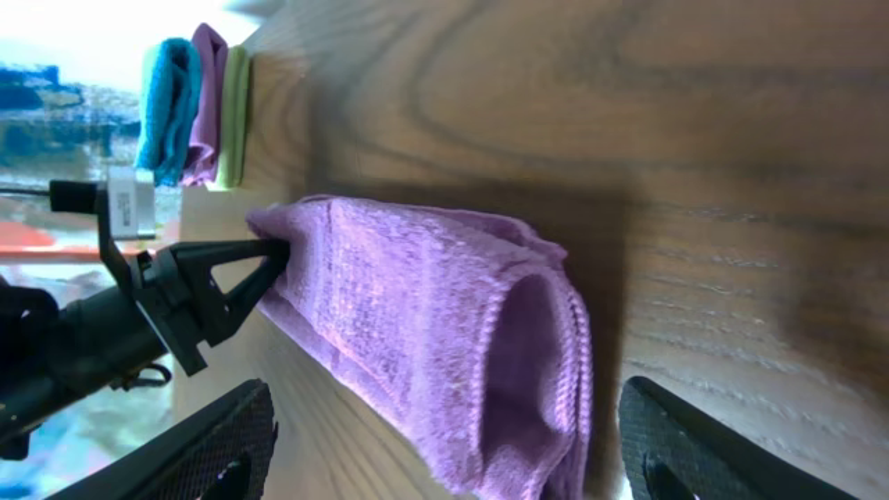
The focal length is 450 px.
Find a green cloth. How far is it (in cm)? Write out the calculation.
Pixel: (236, 84)
Edge pixels: (223, 190), (245, 48)
Size in pixels = sqrt((245 - 223)^2 + (190 - 48)^2) = 144 px
True size ≈ 15.0 cm
Distance = focal length * true size / size in pixels = 450 * 15.0 / 144 = 46.9 cm
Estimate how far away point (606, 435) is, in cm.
13.7
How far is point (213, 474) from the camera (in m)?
0.072
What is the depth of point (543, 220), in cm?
15.8
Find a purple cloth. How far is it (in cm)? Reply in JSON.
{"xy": [211, 46], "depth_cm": 46.4}
